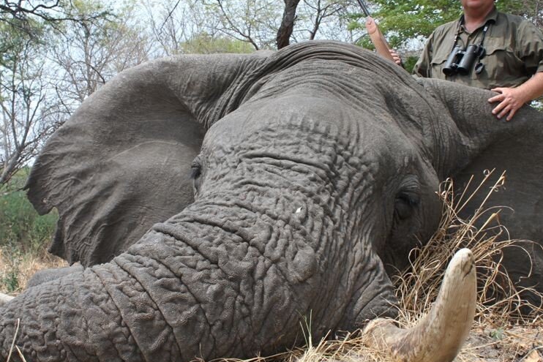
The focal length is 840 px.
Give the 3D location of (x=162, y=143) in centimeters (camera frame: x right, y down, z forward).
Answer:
(-64, -22, 494)

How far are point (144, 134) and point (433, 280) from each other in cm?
190

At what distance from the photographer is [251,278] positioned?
3007mm

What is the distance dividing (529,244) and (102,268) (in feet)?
8.21

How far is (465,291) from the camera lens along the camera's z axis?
2655 millimetres

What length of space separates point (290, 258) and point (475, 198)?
1809 mm

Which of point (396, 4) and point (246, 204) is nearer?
point (246, 204)

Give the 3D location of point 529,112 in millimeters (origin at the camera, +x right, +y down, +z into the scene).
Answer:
(1443, -381, 4715)

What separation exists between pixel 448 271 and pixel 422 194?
1.40 m

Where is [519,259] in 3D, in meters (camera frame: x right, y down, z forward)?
(1.33, 0.42, 4.52)

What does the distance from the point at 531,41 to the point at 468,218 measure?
154 cm

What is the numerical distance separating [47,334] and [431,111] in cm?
244

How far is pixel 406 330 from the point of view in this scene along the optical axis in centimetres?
306

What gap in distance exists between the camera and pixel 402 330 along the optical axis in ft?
10.2

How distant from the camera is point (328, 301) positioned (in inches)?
128

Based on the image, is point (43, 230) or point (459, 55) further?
point (43, 230)

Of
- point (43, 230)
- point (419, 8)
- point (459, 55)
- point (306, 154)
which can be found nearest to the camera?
point (306, 154)

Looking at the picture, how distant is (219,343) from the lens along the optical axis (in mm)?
2973

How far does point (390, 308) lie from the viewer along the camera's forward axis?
3.36m

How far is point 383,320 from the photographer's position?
3.26 metres

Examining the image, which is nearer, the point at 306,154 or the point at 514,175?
the point at 306,154

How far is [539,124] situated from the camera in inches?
183

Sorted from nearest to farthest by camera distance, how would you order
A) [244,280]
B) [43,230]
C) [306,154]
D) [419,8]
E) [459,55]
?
[244,280] < [306,154] < [459,55] < [43,230] < [419,8]
